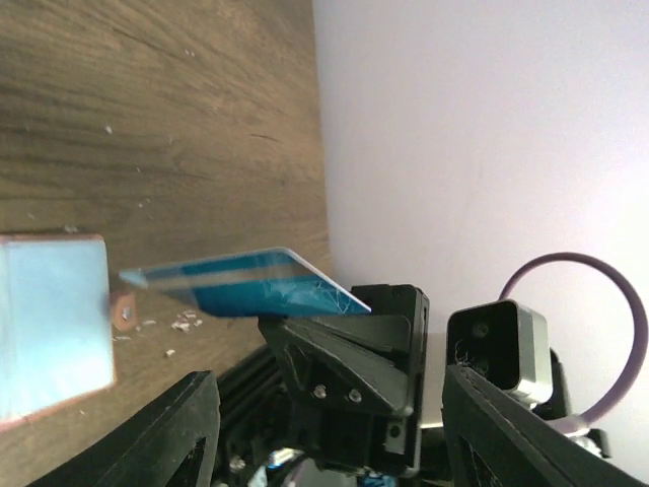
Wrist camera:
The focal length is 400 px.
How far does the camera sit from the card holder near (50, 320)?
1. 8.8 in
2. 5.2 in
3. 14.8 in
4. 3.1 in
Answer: 1. 8.8 in
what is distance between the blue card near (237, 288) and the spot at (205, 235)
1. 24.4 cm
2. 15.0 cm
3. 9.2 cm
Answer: 1. 24.4 cm
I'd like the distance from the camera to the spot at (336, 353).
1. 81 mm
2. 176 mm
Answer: 2. 176 mm
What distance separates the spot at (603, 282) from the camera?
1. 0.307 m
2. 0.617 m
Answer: 2. 0.617 m
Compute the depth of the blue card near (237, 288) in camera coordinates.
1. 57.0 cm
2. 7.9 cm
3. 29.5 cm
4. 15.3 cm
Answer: 4. 15.3 cm
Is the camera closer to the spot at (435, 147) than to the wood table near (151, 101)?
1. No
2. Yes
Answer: 1. No
